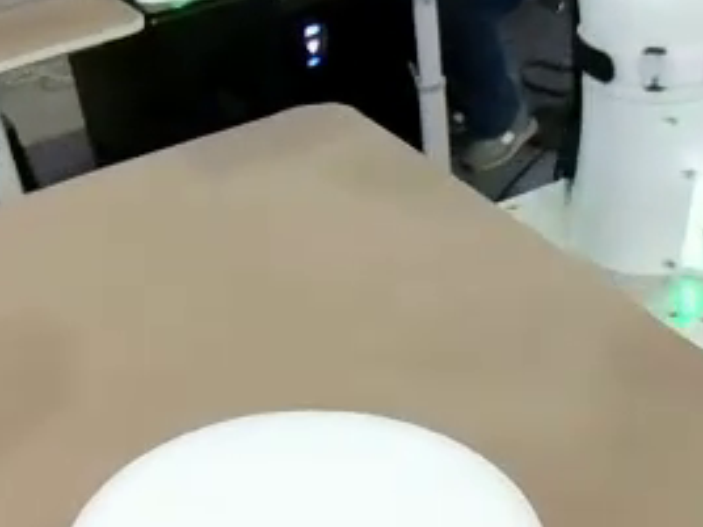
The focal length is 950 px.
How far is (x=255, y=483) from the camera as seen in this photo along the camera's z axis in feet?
0.365

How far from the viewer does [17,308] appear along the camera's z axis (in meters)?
0.570

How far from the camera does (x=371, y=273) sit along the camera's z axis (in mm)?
548

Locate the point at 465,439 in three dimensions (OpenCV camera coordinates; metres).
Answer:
(0.052, 0.079, 0.424)

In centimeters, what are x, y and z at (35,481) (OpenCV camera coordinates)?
(-15.1, 10.5, 43.1)

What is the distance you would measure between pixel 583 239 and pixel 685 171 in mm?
110

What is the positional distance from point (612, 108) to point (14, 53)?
1.114 m

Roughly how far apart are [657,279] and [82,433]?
1.538ft

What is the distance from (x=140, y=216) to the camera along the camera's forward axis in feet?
2.143

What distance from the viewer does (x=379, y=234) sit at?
1.922 ft

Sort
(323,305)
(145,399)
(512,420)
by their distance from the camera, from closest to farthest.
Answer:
(512,420) < (145,399) < (323,305)

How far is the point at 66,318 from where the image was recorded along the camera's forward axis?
0.550m

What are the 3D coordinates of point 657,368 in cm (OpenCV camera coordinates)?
(14.9, 5.1, 44.5)

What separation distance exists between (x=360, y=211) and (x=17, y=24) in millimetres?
1276

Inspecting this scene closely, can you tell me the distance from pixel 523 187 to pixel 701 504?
2129 millimetres

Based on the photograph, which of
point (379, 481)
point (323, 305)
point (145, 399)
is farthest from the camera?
point (323, 305)

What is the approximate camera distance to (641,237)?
2.399 ft

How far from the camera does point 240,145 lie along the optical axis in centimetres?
72.9

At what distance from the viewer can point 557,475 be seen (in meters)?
0.395

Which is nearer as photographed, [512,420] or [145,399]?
[512,420]

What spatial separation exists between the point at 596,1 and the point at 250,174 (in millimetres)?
283

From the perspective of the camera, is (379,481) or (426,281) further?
(426,281)

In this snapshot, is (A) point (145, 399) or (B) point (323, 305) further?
(B) point (323, 305)
